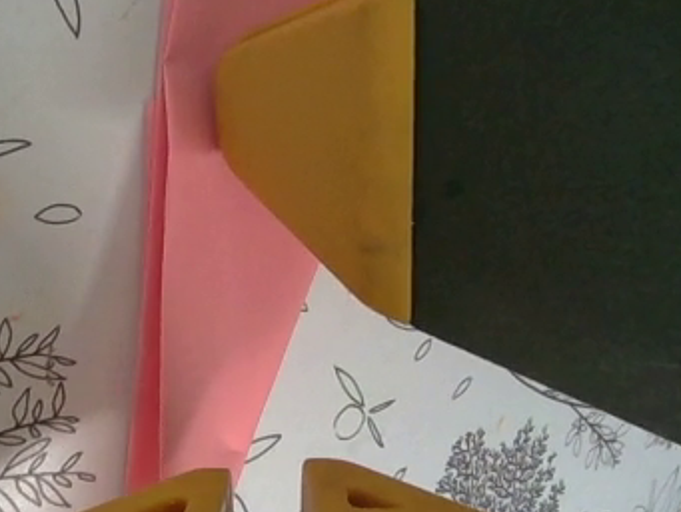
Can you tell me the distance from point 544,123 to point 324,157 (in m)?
0.03

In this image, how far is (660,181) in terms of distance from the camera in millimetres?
70

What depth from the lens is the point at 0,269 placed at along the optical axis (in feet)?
0.31

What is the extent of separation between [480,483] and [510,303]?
9.9 centimetres

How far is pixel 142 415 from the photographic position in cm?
11.2

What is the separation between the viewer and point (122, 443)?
0.11m

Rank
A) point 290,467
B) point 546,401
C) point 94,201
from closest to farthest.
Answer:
point 94,201 < point 290,467 < point 546,401

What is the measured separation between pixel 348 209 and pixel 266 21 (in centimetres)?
4.2

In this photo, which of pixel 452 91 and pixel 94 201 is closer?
pixel 452 91

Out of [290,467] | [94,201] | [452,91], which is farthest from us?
[290,467]

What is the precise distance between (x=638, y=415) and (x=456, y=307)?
0.02m

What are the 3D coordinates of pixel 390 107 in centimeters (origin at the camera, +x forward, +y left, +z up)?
(7.8, -0.5, 1.5)

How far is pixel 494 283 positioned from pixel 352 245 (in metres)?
0.02

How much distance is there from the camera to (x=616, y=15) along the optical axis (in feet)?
0.22

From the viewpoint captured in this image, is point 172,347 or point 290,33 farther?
point 172,347

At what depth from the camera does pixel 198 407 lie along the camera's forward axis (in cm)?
11.8

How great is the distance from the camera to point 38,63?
0.09 m

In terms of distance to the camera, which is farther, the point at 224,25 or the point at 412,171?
the point at 224,25

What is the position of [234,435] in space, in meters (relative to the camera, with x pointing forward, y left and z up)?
(0.123, 0.017, -0.028)

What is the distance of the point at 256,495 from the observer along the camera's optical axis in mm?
130

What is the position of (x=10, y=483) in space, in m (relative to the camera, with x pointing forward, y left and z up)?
(0.101, 0.043, -0.030)

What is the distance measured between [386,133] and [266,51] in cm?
2.2

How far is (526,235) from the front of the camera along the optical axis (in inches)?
3.04
